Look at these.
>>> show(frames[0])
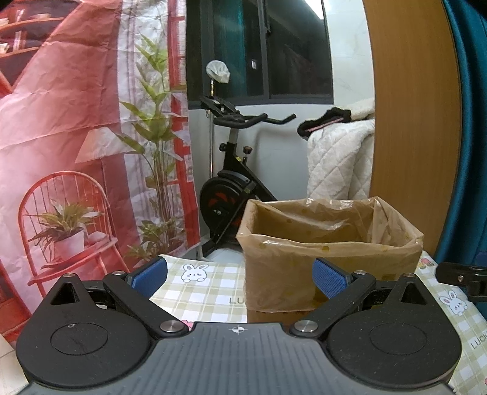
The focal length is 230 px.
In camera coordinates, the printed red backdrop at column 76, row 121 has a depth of 64.3 cm.
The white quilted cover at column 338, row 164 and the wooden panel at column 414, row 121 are 35.0 cm apart.
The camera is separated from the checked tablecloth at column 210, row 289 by 44.9 cm.
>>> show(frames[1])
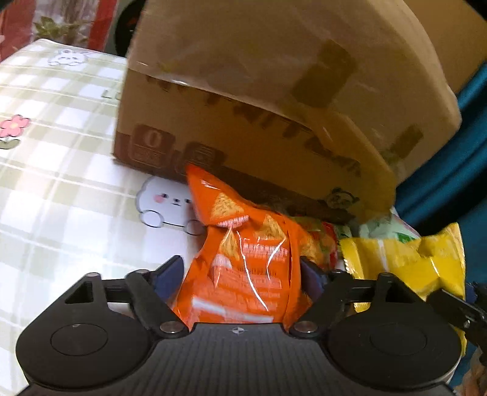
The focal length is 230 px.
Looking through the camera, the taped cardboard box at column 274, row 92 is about 11.7 cm away.
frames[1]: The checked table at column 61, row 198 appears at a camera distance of 13.0 cm.
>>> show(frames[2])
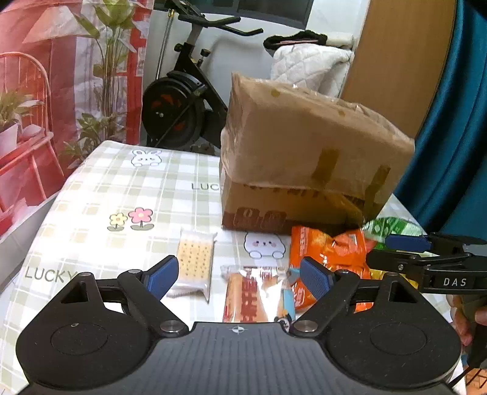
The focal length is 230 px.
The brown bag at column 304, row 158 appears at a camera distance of 25.5 cm.
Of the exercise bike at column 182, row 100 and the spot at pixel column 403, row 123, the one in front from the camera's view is the spot at pixel column 403, row 123.
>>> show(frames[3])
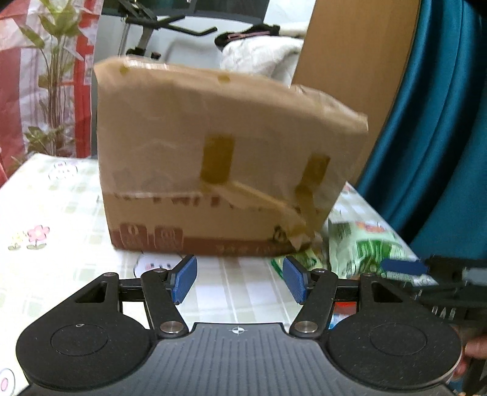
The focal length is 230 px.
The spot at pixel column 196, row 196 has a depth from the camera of 23.0 cm.
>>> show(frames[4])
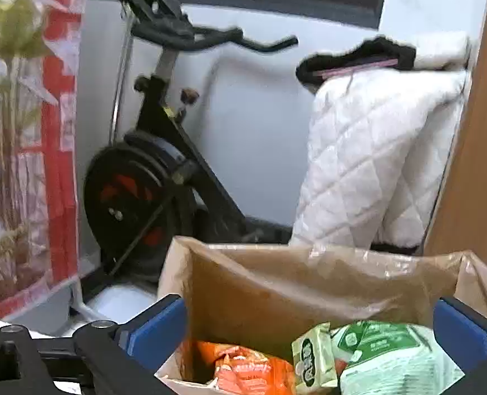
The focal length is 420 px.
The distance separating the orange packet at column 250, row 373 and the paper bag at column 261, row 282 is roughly 8.7 cm.
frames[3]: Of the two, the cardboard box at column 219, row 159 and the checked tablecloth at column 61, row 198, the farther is the checked tablecloth.
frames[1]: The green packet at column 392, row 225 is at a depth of 21.7 cm.
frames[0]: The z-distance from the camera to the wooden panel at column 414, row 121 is 51.7 cm.
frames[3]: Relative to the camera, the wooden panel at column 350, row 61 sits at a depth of 51.7 cm.
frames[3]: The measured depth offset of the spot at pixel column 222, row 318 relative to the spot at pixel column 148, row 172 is 4.5 cm.
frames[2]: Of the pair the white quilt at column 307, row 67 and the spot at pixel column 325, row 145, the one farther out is the white quilt at column 307, row 67.
